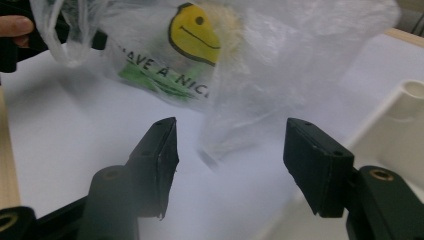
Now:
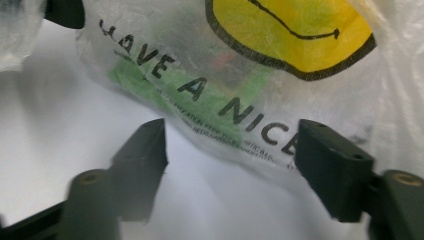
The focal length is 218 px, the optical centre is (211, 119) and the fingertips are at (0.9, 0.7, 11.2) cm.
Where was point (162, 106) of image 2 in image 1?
[149, 87]
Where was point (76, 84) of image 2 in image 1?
[96, 80]
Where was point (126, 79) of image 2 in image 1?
[130, 74]
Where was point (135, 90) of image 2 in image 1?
[134, 79]
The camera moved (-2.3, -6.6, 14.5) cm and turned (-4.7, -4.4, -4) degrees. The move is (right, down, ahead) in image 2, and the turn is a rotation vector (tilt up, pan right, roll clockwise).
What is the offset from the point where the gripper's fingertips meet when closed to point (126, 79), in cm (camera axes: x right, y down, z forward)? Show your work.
In image 1: (130, 74)
Lens distortion: small
Corrected for the turn = (130, 74) rotated by (4.7, 4.4, 4) degrees = (151, 51)
Disparity in y = 51 − 79 = -28 px
Pixels from centre = 51 − 119 = -68 px
Depth = (focal length × move down − pixels from centre × move ahead) ÷ disparity = (218 × (-6.6) − (-68) × 14.5) ÷ (-28) = (-1438.8 − (-986)) ÷ (-28) = -452.8 ÷ (-28) = 16.2 cm
Right of the camera = (x − centre x) × depth ÷ focal length = (126 − 211) × 16.2 ÷ 218 = -6.3 cm
Down from the camera = (y − centre y) × depth ÷ focal length = (79 − 119) × 16.2 ÷ 218 = -3.0 cm
From the fingertips = (right, down, depth) − fingertips = (-6.3, -3.0, 16.2) − (0.9, 0.7, 11.2) = (-7.2, -3.7, 5.0) cm
Between the fingers? no
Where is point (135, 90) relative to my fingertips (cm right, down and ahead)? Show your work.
In image 1: (134, 79)
Lens distortion: small
Corrected for the turn = (134, 79) rotated by (4.7, 4.4, 4) degrees = (155, 57)
Disparity in y = 57 − 90 = -33 px
Pixels from centre = 57 − 119 = -62 px
Depth = (focal length × move down − pixels from centre × move ahead) ÷ disparity = (218 × (-6.6) − (-62) × 14.5) ÷ (-33) = (-1438.8 − (-899)) ÷ (-33) = -539.8 ÷ (-33) = 16.4 cm
Right of the camera = (x − centre x) × depth ÷ focal length = (135 − 211) × 16.4 ÷ 218 = -5.7 cm
Down from the camera = (y − centre y) × depth ÷ focal length = (90 − 119) × 16.4 ÷ 218 = -2.2 cm
From the fingertips = (right, down, depth) − fingertips = (-5.7, -2.2, 16.4) − (0.9, 0.7, 11.2) = (-6.6, -2.9, 5.2) cm
Between the fingers? no
